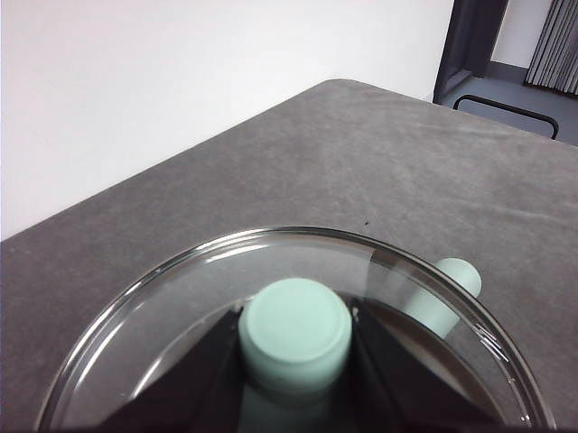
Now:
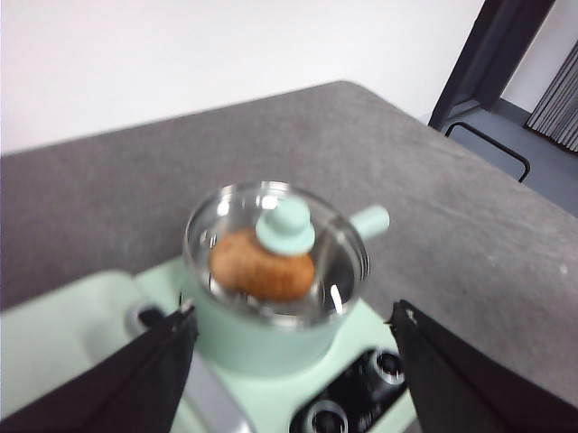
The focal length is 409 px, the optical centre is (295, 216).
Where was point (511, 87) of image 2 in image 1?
[499, 47]
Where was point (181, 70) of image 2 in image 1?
[120, 117]
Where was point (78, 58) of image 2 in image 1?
out of view
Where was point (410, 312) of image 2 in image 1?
on the gripper
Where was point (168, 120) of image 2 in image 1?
[119, 186]
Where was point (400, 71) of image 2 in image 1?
[391, 54]
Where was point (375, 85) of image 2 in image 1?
[367, 77]
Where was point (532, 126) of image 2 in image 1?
[532, 82]
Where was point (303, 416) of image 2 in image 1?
out of view
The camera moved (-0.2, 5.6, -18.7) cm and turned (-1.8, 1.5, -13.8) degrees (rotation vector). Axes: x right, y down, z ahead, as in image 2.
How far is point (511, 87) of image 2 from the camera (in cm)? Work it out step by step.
Same point in image 1: (499, 47)
Lens distortion: small
Without the rotation = (499, 47) rotated by (1.8, -1.5, 13.8) degrees = (524, 87)
Shift in x = 524 - 511 = 13 px
Pixels from centre = 524 - 295 = 229 px
Depth = (focal length * move right - pixels from centre * move ahead) / shift = (409 * (-0.2) - 229 * (-18.7)) / 13 = (-81.8 - (-4282.3)) / 13 = 4200.5 / 13 = 323.1 cm
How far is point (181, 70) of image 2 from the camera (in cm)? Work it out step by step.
Same point in image 1: (120, 117)
Lens distortion: small
Without the rotation = (120, 117) rotated by (1.8, -1.5, 13.8) degrees = (136, 61)
Shift in x = 136 - 181 = -45 px
Pixels from centre = 136 - 295 = -159 px
Depth = (focal length * move right - pixels from centre * move ahead) / shift = (409 * (-0.2) - (-159) * (-18.7)) / (-45) = (-81.8 - 2973.3) / (-45) = -3055.1 / (-45) = 67.9 cm
